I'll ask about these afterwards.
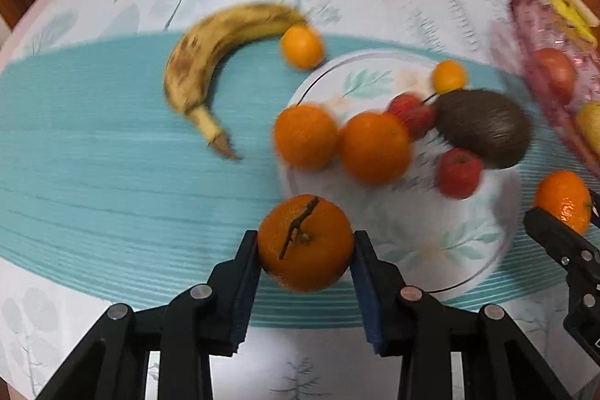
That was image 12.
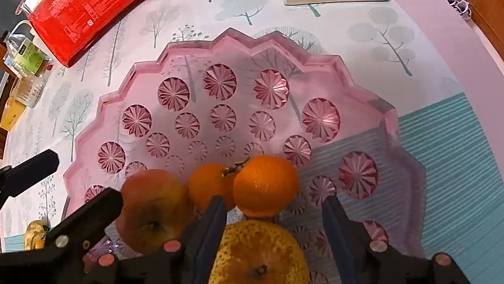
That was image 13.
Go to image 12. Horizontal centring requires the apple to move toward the left.
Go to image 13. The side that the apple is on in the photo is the left.
